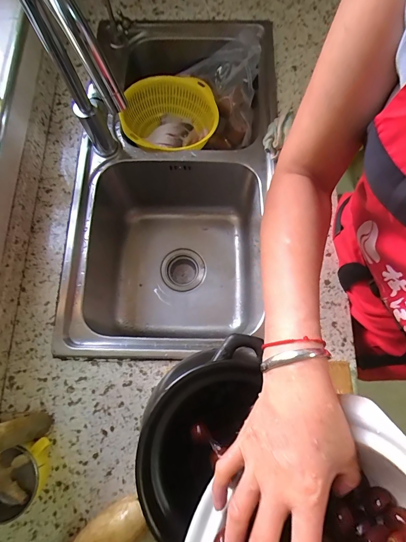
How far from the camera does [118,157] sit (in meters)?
0.62

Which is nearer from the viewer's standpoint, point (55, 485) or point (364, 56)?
point (364, 56)

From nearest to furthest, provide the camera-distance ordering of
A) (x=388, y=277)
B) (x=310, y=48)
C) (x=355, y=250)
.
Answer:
(x=388, y=277), (x=355, y=250), (x=310, y=48)

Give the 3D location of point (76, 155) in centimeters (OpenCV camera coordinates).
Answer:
(-25.3, -23.0, 61.5)

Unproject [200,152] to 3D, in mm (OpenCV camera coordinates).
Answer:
(-6, -245, 638)

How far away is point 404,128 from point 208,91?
23.47 inches

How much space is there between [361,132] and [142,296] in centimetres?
59.2

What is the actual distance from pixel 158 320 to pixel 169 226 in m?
0.25

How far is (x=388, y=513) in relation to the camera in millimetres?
244

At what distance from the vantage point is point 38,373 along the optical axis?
1.683 feet

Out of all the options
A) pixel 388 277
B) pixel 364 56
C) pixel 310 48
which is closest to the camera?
pixel 364 56

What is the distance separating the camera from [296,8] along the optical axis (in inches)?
28.71

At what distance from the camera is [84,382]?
0.51 meters

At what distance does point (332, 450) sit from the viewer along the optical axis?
0.756ft

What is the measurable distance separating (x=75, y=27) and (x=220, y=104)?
45.2 centimetres

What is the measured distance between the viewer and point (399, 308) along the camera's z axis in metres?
0.33

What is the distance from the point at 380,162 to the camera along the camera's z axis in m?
0.25

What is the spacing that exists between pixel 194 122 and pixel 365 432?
27.79 inches

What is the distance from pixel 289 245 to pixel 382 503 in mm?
224

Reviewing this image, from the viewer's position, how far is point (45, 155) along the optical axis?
617mm

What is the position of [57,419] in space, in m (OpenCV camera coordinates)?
(-0.234, 0.237, 0.493)

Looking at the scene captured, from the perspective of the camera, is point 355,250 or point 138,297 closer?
point 355,250

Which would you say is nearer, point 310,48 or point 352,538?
point 352,538
